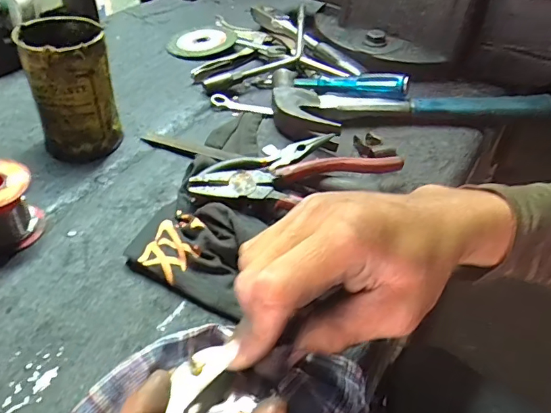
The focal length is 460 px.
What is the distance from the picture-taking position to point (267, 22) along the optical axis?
68.3 cm

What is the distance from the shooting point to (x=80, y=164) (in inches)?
17.75

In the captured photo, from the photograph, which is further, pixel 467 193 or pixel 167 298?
pixel 167 298

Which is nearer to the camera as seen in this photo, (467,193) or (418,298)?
(418,298)

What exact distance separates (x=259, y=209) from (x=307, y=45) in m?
0.338

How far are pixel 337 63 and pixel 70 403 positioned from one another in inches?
19.37

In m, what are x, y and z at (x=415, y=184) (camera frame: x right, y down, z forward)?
(0.141, -0.022, 0.467)

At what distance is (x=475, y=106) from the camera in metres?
0.538

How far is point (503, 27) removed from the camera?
1.847 feet

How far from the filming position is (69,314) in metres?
0.337

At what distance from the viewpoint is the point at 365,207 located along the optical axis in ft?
0.697

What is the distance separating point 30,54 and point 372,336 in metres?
0.353

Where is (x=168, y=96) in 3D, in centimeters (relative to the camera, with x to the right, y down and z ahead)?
(-12.9, -13.3, 55.8)

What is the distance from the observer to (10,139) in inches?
18.88

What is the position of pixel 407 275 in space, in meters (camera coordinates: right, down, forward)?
(0.062, 0.033, 0.217)

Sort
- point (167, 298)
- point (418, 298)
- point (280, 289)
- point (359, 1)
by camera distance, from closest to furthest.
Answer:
point (280, 289) → point (418, 298) → point (167, 298) → point (359, 1)

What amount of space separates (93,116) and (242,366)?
0.314 meters

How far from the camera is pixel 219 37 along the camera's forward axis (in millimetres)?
682

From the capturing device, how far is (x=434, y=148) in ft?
1.676

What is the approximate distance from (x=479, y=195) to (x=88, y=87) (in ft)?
1.098

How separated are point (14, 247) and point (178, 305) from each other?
14.7cm

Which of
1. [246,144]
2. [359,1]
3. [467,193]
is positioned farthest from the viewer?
[359,1]
